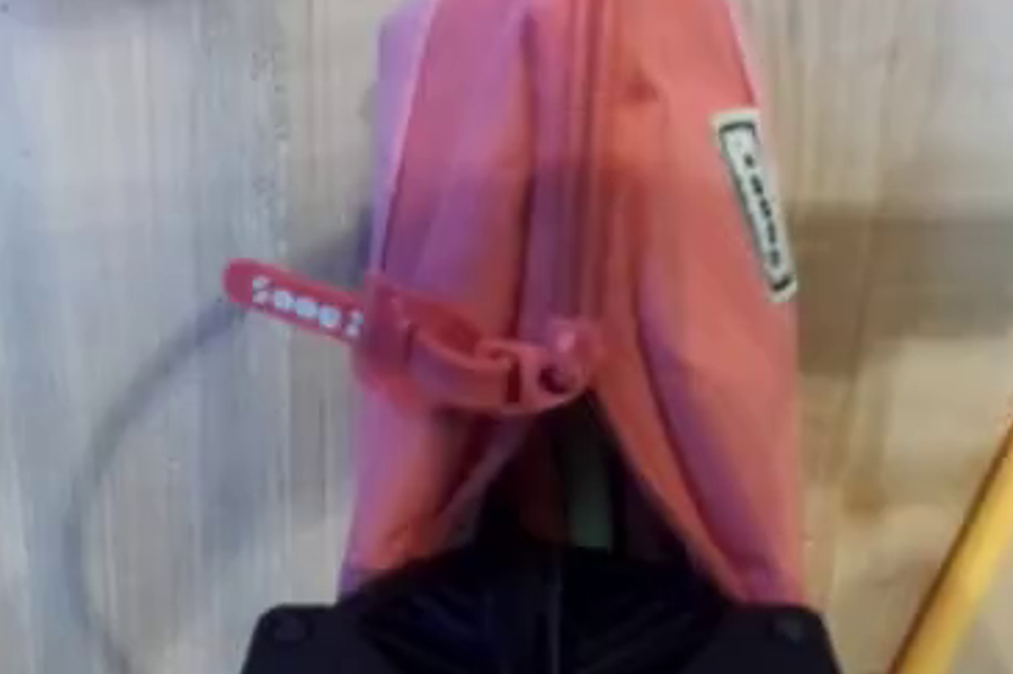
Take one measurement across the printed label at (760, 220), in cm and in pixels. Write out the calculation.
Real size ~ 3.6 cm
Edges: (735, 113), (779, 299)
Size in pixels = sqrt((779 - 735)**2 + (299 - 113)**2) = 191 px
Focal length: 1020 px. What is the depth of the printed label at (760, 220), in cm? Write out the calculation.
Depth = focal length * real size / size in pixels = 1020 * 3.6 / 191 = 19.2 cm
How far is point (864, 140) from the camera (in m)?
0.230
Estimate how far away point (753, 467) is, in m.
0.182
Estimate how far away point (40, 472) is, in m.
0.260
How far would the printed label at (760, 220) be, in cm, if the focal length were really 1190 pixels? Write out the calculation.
Depth = focal length * real size / size in pixels = 1190 * 3.6 / 191 = 22.4 cm
